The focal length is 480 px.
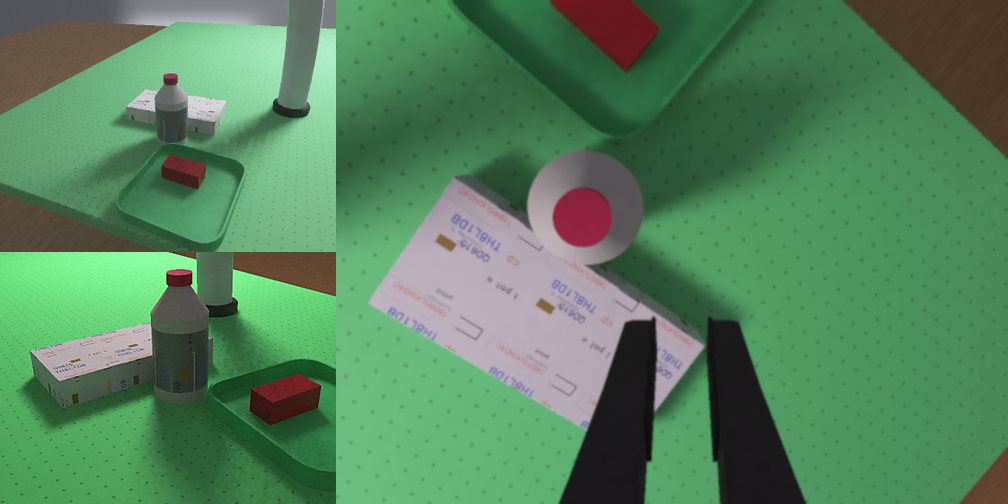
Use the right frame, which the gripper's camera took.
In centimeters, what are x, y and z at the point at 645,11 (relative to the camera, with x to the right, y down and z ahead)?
(-2.0, -18.4, 36.8)

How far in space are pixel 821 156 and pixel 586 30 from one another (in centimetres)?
21.5

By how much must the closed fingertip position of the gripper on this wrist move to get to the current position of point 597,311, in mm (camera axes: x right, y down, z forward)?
(-60, 30, 282)

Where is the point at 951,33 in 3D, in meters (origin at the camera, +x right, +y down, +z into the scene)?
(0.664, -0.517, 1.140)

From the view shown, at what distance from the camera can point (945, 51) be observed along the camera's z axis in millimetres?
1146

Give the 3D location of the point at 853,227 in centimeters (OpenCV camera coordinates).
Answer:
(16.1, -2.2, 42.8)

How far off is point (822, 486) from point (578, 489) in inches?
19.35

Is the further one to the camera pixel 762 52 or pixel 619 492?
pixel 762 52

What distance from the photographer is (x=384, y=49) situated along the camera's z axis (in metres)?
0.353

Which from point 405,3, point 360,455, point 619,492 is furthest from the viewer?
point 360,455

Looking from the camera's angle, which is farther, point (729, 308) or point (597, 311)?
point (729, 308)

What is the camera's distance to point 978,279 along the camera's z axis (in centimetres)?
45.4

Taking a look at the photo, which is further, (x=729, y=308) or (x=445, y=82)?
(x=729, y=308)

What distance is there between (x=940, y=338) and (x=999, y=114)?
101.4cm

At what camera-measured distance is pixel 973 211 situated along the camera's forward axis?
0.439 m

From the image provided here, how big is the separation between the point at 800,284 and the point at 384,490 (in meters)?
0.409

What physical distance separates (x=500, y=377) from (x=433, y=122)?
0.203 m

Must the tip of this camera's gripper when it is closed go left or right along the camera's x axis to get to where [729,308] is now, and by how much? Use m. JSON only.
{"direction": "right", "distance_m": 0.049}

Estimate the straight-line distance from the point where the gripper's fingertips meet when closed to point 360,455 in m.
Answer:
0.446

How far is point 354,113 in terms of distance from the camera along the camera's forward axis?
0.359m

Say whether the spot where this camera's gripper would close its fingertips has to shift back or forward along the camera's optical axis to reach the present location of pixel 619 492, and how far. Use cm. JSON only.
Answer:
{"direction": "back", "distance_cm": 3.2}

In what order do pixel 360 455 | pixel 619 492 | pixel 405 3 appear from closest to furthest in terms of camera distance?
pixel 619 492 < pixel 405 3 < pixel 360 455

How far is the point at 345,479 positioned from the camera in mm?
413

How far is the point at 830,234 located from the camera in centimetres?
42.6

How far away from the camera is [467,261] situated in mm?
354

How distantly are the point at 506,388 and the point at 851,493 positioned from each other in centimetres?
35.4

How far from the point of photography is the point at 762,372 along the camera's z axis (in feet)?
1.458
